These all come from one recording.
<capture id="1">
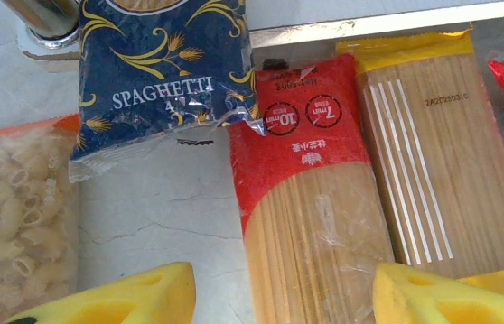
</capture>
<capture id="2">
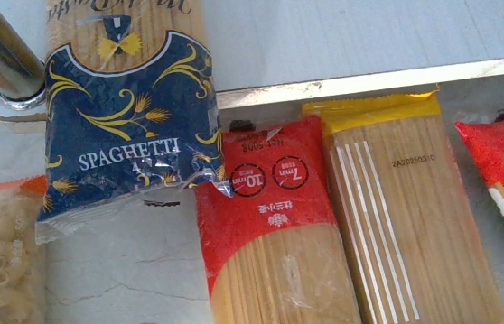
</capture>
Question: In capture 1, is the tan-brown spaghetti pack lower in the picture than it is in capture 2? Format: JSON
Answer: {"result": "no"}

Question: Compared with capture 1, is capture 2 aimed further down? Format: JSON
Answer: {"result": "no"}

